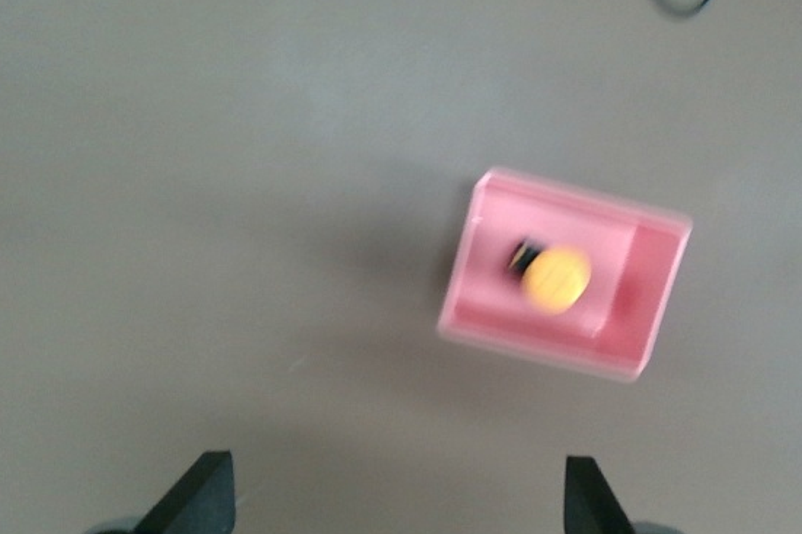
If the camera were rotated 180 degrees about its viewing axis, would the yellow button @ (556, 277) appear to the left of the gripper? Yes.
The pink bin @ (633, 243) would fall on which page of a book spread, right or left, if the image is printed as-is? Right.
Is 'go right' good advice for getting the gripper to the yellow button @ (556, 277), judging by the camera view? Yes.
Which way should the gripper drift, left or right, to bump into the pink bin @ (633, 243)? Right.
